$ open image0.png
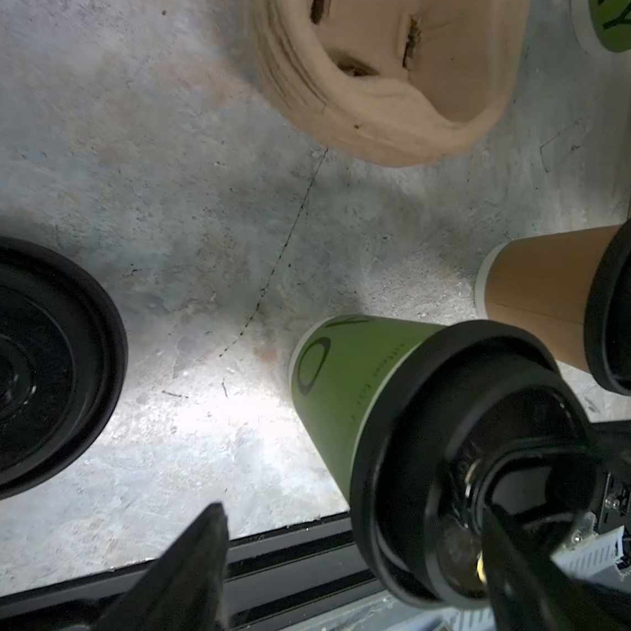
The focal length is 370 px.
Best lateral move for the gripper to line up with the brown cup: right.
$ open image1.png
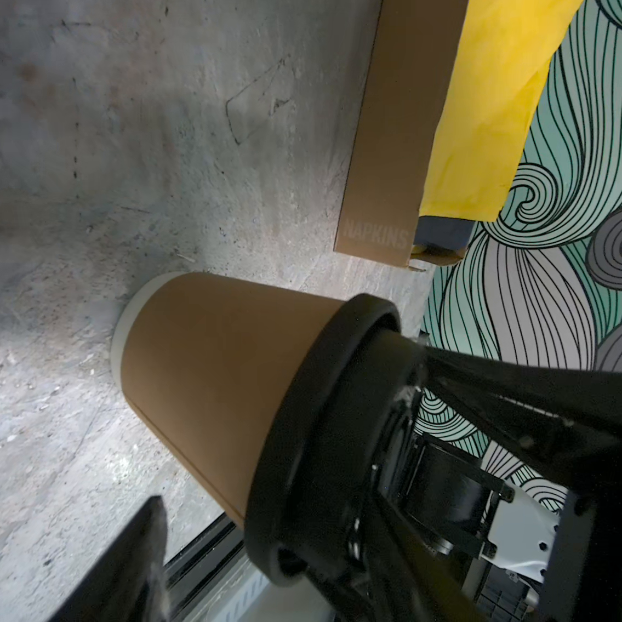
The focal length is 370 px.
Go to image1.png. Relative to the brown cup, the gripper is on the right.
